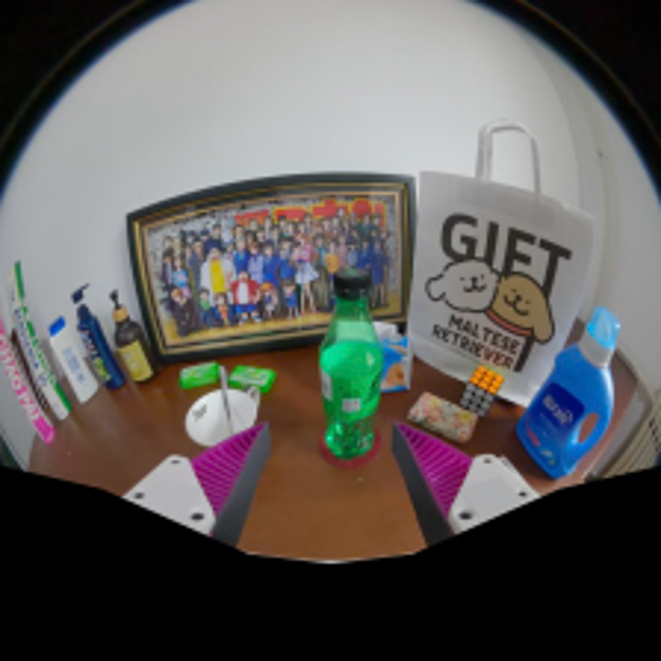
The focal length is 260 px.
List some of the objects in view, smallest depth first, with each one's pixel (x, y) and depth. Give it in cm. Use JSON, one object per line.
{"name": "green plastic bottle", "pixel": [352, 352], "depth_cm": 22.7}
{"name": "white round holder", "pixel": [208, 423], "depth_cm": 30.1}
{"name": "white gift bag", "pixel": [500, 272], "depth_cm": 32.3}
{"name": "rubik's cube", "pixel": [485, 382], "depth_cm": 35.3}
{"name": "brown pump bottle", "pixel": [131, 340], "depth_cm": 40.1}
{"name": "green snack packet", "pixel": [243, 376], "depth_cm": 44.8}
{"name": "green snack packet", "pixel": [205, 373], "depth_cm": 45.7}
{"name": "framed group picture", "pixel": [243, 267], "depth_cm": 48.1}

